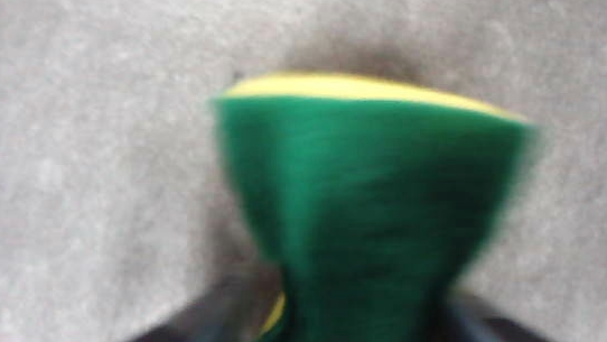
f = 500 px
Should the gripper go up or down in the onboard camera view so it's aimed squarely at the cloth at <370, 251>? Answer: up
